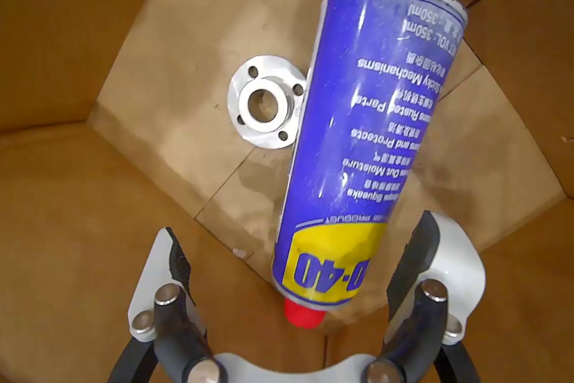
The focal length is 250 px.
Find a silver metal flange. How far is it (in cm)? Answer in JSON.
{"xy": [267, 89], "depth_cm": 15.0}
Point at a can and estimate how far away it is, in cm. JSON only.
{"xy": [388, 39], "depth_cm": 9.1}
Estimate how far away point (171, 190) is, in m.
0.200
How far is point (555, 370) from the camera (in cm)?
10.4
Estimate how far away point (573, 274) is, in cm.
12.5
